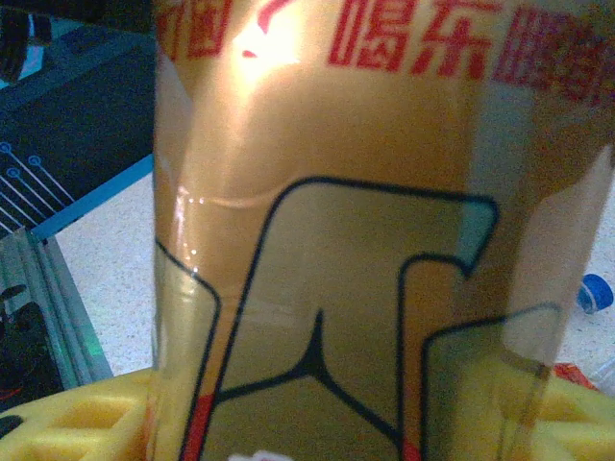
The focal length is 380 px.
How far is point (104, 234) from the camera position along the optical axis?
586mm

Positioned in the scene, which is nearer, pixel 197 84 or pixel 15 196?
pixel 197 84

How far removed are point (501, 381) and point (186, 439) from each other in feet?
0.164

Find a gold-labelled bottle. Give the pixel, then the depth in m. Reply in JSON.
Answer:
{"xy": [327, 241], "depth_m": 0.052}

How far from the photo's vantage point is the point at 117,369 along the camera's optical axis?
41.6 cm

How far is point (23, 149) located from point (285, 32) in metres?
0.729

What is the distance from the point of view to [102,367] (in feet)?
1.386

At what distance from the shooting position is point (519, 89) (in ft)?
0.166

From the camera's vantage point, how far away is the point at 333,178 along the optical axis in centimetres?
5.1

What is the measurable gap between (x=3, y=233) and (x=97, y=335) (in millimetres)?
353

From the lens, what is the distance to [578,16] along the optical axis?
50mm

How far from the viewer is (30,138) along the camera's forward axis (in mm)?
604

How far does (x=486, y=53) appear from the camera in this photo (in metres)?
0.049

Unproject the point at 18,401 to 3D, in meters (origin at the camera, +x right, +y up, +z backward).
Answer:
(-0.322, -0.186, -0.414)

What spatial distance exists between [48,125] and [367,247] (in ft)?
2.397

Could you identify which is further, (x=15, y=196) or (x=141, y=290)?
(x=15, y=196)

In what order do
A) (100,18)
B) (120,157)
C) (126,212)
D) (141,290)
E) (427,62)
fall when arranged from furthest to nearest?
(120,157) > (126,212) > (141,290) > (100,18) > (427,62)

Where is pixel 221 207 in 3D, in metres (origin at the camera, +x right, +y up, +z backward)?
(-0.013, 0.004, -0.055)
